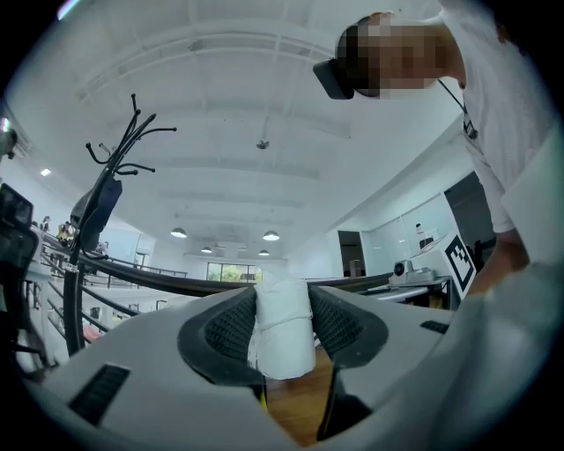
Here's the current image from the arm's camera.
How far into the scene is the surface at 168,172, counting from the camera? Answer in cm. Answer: I'd estimate 322 cm.
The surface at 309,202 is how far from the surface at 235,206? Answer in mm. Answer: 2863 mm
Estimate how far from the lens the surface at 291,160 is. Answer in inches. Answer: The depth is 134 in.
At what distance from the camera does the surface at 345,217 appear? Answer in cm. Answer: Maybe 309 cm.
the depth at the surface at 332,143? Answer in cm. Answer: 281 cm from the camera.
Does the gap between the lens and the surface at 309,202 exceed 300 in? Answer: no
